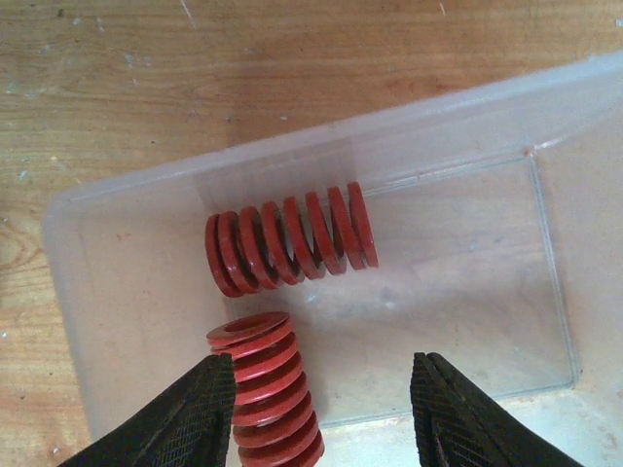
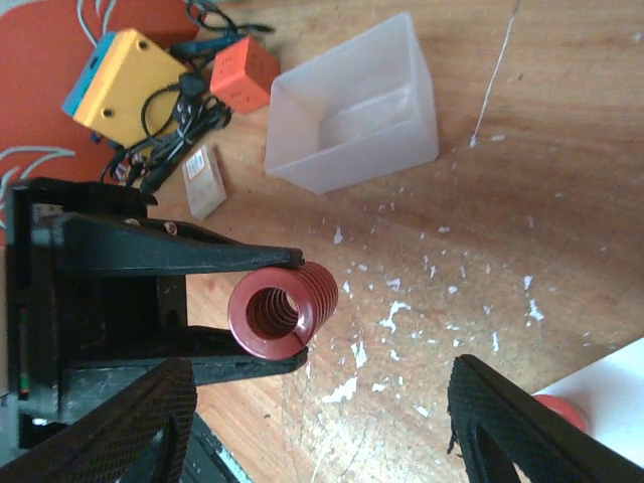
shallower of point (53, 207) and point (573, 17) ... point (53, 207)
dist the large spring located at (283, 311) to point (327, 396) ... 8.4 inches
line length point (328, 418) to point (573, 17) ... 14.8 inches
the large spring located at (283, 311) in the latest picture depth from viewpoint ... 5.6 inches
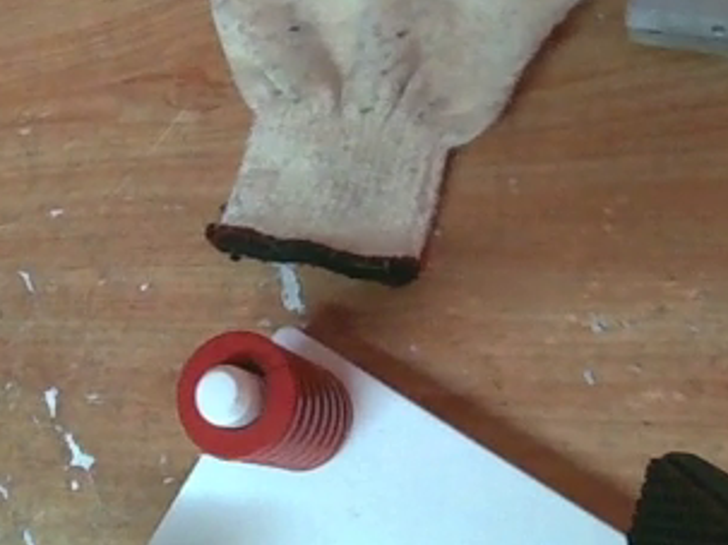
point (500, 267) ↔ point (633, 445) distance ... 2.3 inches
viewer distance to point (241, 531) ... 10.4 inches
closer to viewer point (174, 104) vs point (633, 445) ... point (633, 445)
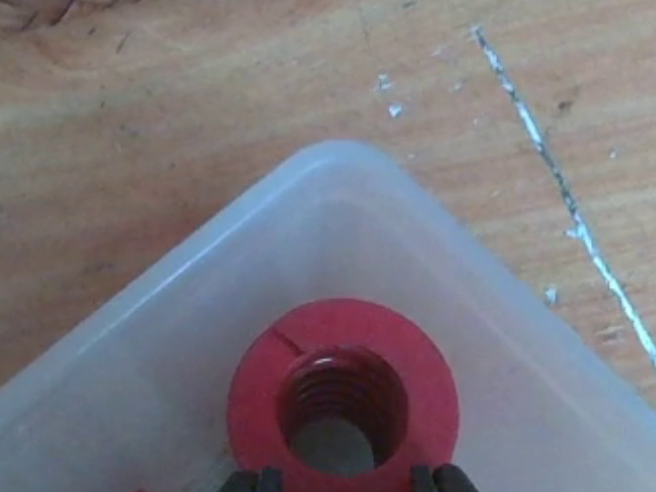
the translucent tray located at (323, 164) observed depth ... 6.8 inches
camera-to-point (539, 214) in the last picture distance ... 6.7 inches
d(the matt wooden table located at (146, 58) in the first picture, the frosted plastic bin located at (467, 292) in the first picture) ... 6.1 inches
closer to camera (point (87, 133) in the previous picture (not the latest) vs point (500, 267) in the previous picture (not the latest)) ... point (500, 267) in the previous picture (not the latest)
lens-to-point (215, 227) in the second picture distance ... 19.0 inches
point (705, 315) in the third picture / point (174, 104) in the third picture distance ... 7.0 inches
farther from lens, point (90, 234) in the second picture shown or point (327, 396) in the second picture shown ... point (327, 396) in the second picture shown
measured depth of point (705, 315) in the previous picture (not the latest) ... 10.3 inches
